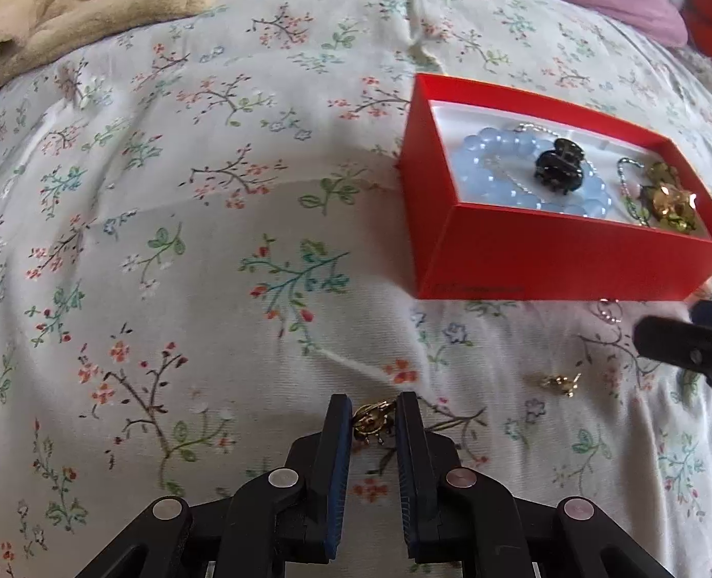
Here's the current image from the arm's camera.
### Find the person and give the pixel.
Person not visible

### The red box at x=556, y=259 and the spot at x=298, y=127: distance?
Approx. 15.7 cm

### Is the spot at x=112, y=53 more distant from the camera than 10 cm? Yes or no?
Yes

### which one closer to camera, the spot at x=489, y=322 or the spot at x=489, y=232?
The spot at x=489, y=232

